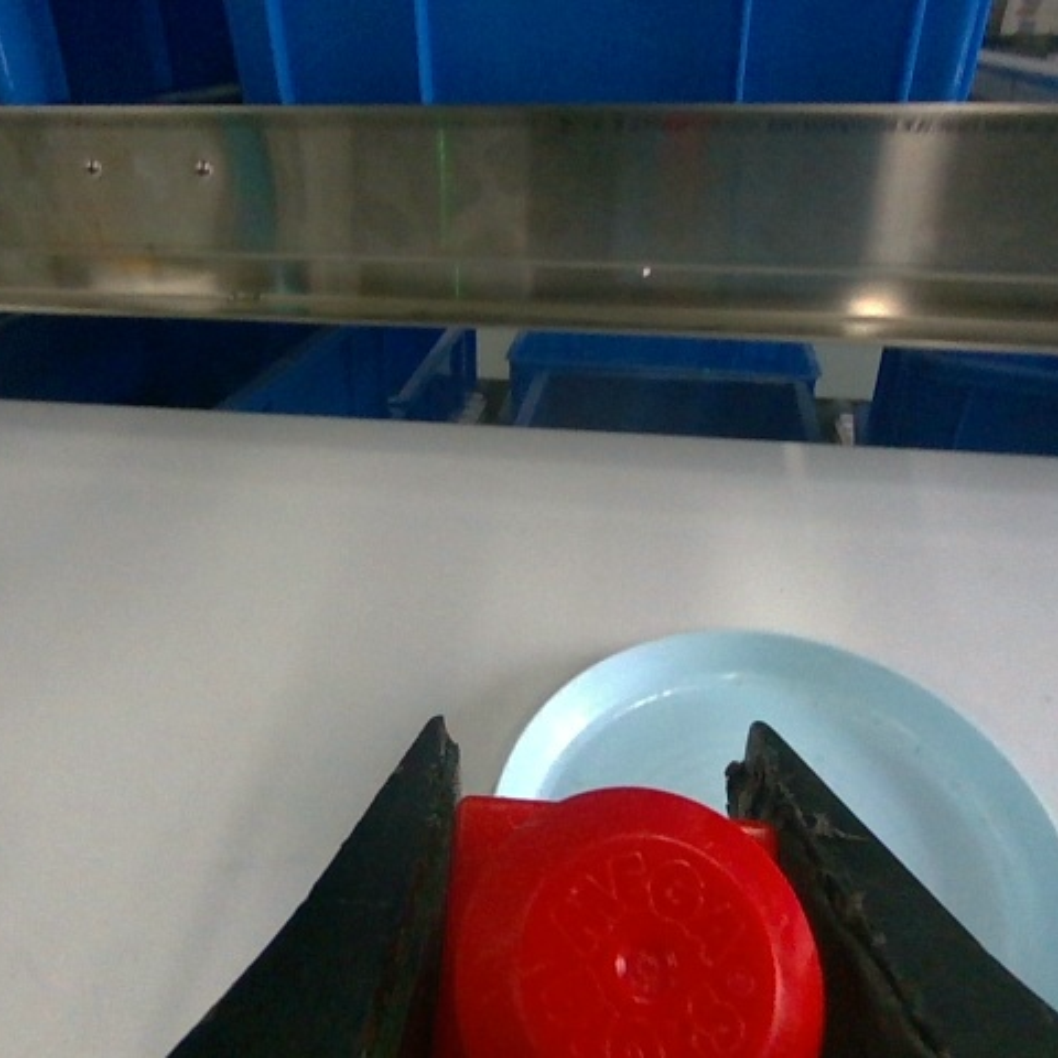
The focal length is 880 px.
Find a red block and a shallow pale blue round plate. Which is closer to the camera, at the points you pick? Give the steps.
Red block: pixel (629, 940), depth ≈ 6.8 cm
Shallow pale blue round plate: pixel (942, 770), depth ≈ 31.1 cm
Compare the depths: 6.8 < 31.1
Answer: red block
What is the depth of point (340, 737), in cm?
34.7
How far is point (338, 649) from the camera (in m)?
0.38
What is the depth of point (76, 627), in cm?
40.0
